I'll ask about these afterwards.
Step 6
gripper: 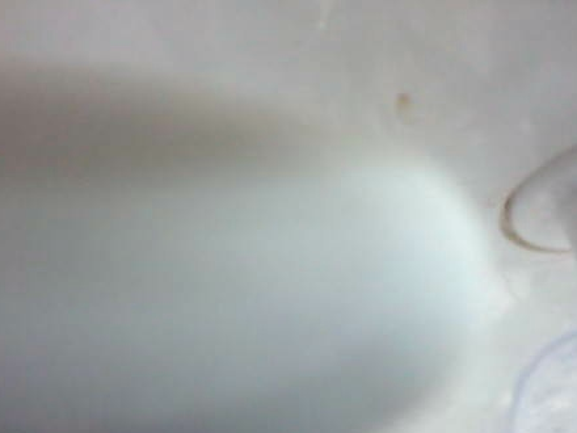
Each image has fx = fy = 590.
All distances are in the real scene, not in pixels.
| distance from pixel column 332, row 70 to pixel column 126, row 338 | 8.4 cm |
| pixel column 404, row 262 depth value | 12.6 cm |
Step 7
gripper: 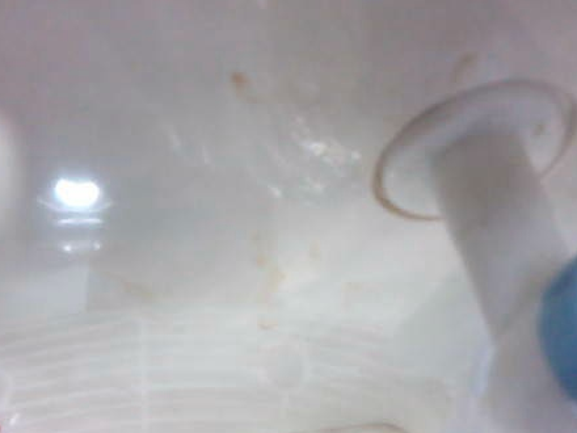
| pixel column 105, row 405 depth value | 17.2 cm |
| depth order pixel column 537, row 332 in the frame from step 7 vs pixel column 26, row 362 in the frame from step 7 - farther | Pixel column 26, row 362 in the frame from step 7 |
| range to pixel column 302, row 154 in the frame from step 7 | 9.1 cm |
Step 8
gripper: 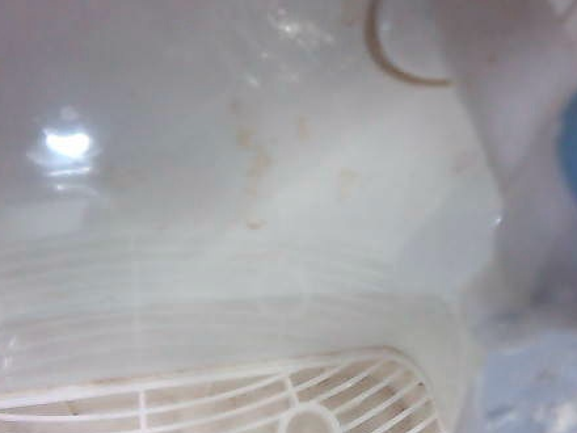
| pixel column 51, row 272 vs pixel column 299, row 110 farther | Pixel column 51, row 272 |
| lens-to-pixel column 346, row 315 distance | 19.8 cm |
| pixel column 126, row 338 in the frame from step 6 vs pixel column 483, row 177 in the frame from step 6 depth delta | 3.9 cm |
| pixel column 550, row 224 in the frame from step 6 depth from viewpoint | 10.4 cm |
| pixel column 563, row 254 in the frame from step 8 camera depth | 5.9 cm |
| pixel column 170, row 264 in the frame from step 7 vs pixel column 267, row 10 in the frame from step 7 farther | Pixel column 170, row 264 in the frame from step 7 |
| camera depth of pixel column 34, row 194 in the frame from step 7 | 8.6 cm |
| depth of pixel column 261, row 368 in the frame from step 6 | 15.8 cm |
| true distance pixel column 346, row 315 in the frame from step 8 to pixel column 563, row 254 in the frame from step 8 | 14.2 cm |
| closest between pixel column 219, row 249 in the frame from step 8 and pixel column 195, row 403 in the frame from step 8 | Pixel column 219, row 249 in the frame from step 8 |
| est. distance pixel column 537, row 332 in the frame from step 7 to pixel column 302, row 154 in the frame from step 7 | 4.2 cm |
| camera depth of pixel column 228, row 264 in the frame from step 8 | 14.9 cm |
